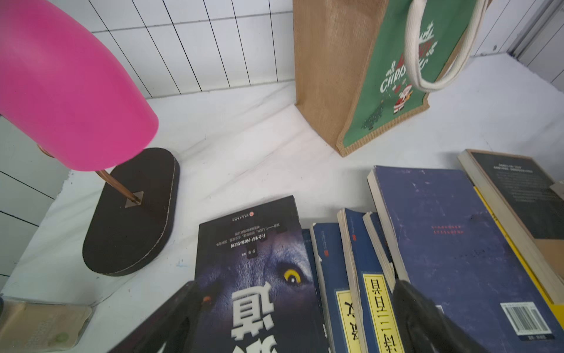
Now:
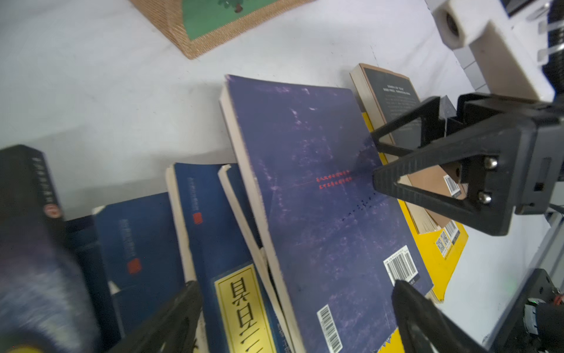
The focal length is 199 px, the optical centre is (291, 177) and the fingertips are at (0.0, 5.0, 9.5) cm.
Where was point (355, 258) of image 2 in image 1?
[467, 288]
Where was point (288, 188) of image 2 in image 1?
[410, 227]
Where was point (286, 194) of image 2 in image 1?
[409, 231]
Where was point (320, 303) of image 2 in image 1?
[435, 302]
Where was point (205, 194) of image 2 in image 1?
[357, 226]
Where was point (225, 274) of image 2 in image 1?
[368, 272]
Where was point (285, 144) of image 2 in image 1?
[408, 203]
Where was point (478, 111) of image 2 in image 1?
out of view
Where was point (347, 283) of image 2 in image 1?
[458, 301]
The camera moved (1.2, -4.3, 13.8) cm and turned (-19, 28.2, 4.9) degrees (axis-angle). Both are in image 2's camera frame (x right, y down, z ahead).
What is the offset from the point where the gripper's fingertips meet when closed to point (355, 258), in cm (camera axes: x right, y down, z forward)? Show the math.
Match in image 1: (467, 288)
Lens distortion: small
Without the rotation = (467, 288) rotated by (19, -28.2, -4.9) degrees = (333, 190)
Parallax in y = 190 − 258 = -68 px
Pixels from centre = 190 − 177 = 13 px
Depth = (focal length × move down − pixels from centre × move ahead) / parallax = (199 × (-4.3) − 13 × 13.8) / (-68) = (-855.7 − 179.4) / (-68) = -1035.1 / (-68) = 15.2 cm
Right of the camera ≈ 4.9 cm
Down from the camera ≈ 5.8 cm
From the fingertips = (right, down, depth) − fingertips = (4.9, 5.8, 15.2) − (0.0, 5.0, 9.5) = (4.9, 0.8, 5.7) cm
Between the fingers? no
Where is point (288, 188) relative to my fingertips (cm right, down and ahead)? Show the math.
Match in image 1: (410, 227)
Lens distortion: small, but non-square pixels can throw off triangulation
Estimated depth ≈ 14.3 cm
Right of the camera = (x − centre x) × depth / focal length = (288 − 291) × 14.3 / 199 = -0.2 cm
Down from the camera = (y − centre y) × depth / focal length = (188 − 177) × 14.3 / 199 = 0.8 cm
From the fingertips = (right, down, depth) − fingertips = (-0.2, 0.8, 14.3) − (0.0, 5.0, 9.5) = (-0.2, -4.2, 4.8) cm
Between the fingers? no
